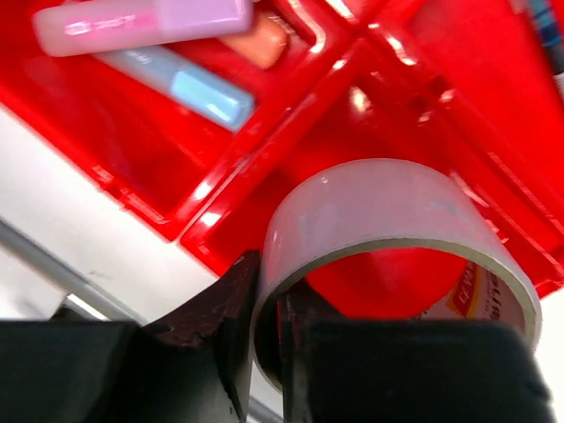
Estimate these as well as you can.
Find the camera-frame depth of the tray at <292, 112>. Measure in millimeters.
149 mm
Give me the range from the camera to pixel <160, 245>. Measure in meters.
0.266 m
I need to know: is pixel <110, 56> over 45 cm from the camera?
no
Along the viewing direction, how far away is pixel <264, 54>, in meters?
0.197 m
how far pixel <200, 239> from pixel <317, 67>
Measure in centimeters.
8.9 cm
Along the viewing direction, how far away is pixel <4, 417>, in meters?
0.029 m
